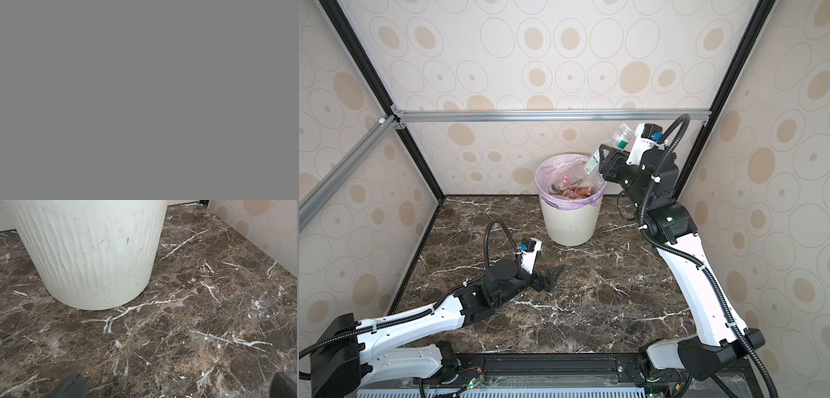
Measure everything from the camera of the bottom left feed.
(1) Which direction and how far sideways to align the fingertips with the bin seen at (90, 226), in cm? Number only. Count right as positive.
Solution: -9.9
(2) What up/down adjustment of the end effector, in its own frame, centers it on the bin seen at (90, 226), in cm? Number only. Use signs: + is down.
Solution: -3.9
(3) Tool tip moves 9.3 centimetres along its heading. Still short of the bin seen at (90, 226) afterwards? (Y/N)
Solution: Y.
